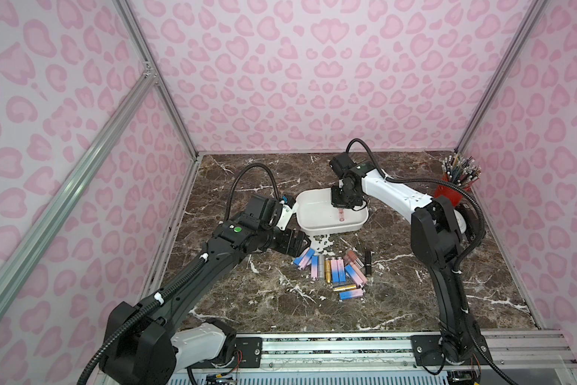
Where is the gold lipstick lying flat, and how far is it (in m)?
(348, 286), 0.853 m
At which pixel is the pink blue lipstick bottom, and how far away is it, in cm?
(356, 293), 84.0 cm
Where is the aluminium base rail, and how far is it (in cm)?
(377, 355), 74.9 cm
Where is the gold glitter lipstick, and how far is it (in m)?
(327, 261), 0.909 m
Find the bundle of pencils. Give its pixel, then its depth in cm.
(462, 172), 92.3 cm
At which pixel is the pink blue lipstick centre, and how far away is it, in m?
(338, 274), 0.876 m
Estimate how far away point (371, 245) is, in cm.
95.6
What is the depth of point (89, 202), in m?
0.719
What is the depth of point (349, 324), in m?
0.800
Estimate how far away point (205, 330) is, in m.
0.612
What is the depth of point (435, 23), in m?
0.875
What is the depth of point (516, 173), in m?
0.956
